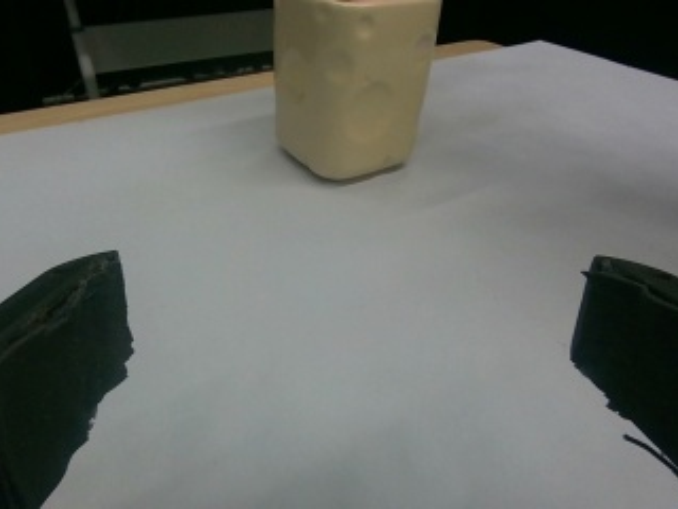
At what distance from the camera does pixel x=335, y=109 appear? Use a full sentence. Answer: Pixel x=335, y=109 lies at roughly 0.274 m from the camera.
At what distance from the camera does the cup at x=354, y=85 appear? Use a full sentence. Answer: The cup at x=354, y=85 lies at roughly 0.267 m from the camera.
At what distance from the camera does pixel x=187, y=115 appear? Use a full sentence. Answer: Pixel x=187, y=115 lies at roughly 0.387 m from the camera.
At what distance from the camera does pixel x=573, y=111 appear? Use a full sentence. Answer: Pixel x=573, y=111 lies at roughly 0.447 m from the camera.
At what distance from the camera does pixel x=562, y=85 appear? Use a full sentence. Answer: Pixel x=562, y=85 lies at roughly 0.502 m from the camera.
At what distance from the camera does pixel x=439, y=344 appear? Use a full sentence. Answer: Pixel x=439, y=344 lies at roughly 0.211 m from the camera.
